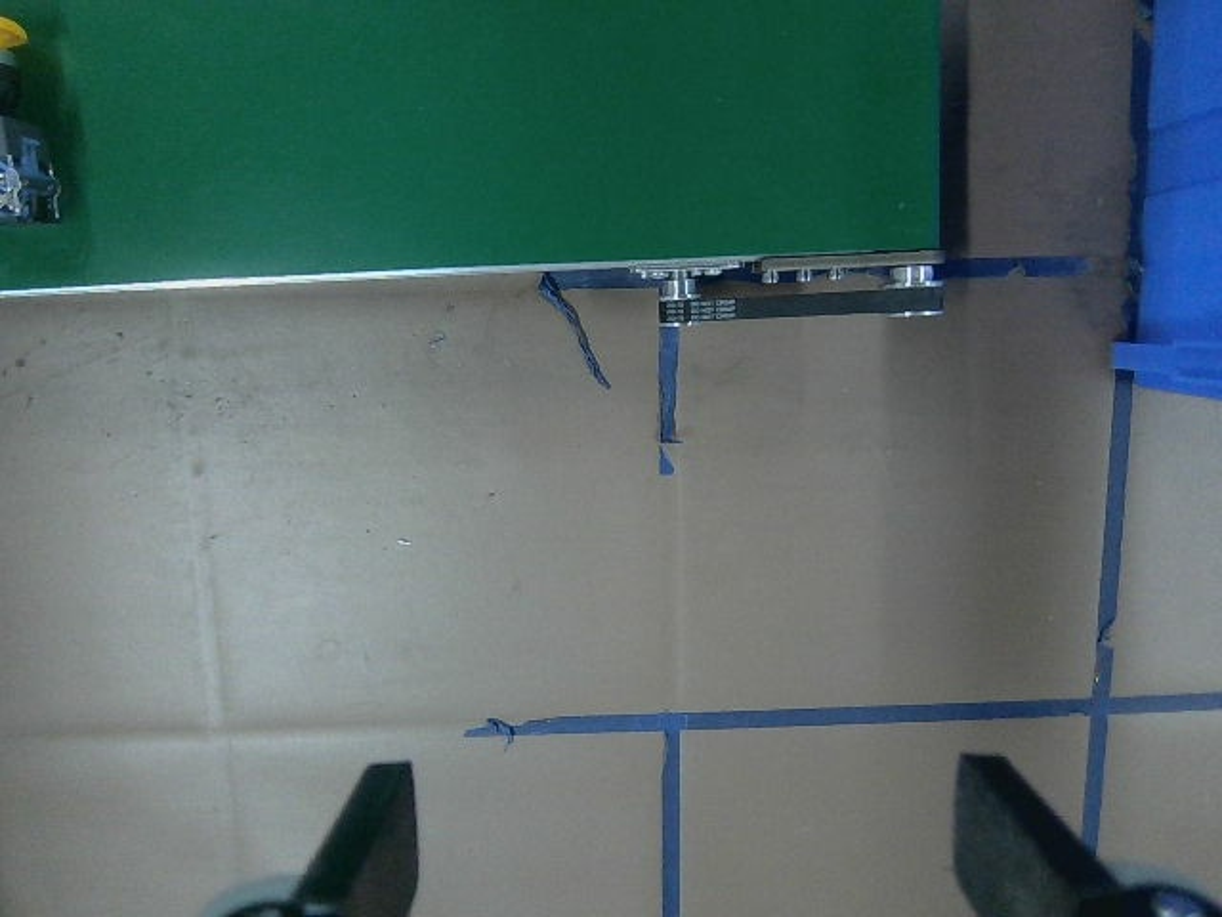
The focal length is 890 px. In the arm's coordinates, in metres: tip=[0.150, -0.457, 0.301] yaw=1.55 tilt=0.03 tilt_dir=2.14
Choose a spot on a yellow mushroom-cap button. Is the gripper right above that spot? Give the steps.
Yellow mushroom-cap button: at (14, 37)
Going straight down, the gripper lands at: (625, 513)
Gap right in the picture ≈ -0.248 m
Gap up in the picture ≈ 0.216 m
Picture right, in the arm's axes = (cos(yaw), sin(yaw)) = (cos(1.55), sin(1.55)) = (0.021, 1.000)
Picture up, in the arm's axes = (-sin(yaw), cos(yaw)) = (-1.000, 0.021)
Move = gap right × picture right + gap up × picture up = -0.248 × (0.021, 1.000) + 0.216 × (-1.000, 0.021) = (-0.221, -0.243) m
Target = tip + move = (0.150, -0.457) + (-0.221, -0.243) = (-0.071, -0.700) m
Length of the move = √((-0.221)² + (-0.243)²) = 0.328 m
Lined up (within 0.02 m)? 0.328 ≥ 0.02, so no
